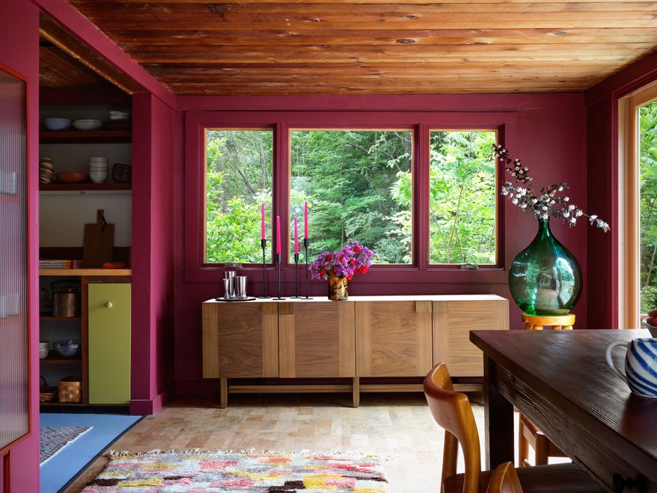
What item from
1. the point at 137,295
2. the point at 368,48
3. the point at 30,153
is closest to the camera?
the point at 30,153

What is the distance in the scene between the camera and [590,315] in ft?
14.7

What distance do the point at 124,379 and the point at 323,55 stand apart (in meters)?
2.59

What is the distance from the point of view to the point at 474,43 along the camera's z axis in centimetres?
335

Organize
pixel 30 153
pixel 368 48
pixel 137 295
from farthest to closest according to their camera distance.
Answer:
pixel 137 295 → pixel 368 48 → pixel 30 153

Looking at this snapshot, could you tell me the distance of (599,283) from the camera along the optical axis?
14.1 ft

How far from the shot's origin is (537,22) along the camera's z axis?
9.89 ft

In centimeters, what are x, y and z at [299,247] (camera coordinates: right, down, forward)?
(-24, 1, 469)

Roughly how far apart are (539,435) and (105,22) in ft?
9.47

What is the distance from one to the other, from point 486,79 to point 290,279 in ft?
6.94

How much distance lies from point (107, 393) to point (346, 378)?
177 cm

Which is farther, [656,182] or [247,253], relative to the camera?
[247,253]

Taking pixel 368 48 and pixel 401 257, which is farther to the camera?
pixel 401 257

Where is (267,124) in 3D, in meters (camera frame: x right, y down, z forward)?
(-0.49, -0.99, 4.65)

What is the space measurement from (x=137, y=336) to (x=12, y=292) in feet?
6.13

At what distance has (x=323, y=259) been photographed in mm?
4209

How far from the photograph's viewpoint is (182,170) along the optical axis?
4.60 metres

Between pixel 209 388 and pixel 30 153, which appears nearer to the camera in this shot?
pixel 30 153

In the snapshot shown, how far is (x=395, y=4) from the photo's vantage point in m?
2.82

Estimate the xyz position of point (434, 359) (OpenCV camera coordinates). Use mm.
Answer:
(764, 813, 4090)

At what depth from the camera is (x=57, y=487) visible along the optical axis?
2765 mm

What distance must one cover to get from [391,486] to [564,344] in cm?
133

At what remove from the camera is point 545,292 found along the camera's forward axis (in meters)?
3.79
